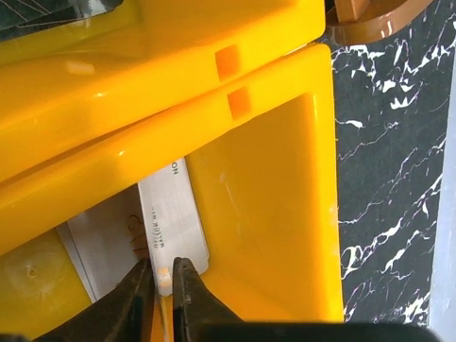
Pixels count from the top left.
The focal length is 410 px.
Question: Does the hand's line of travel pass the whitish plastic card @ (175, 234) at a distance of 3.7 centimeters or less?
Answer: Yes

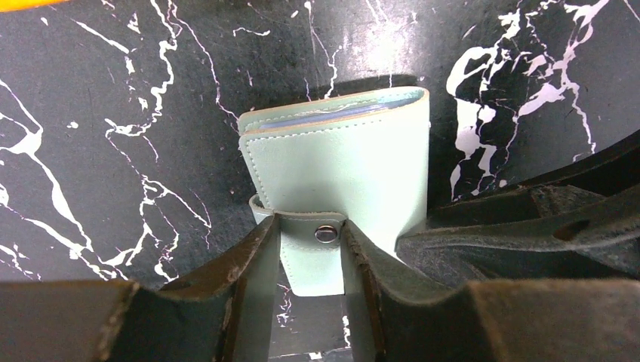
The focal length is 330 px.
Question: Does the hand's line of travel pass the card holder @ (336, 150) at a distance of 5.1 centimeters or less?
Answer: Yes

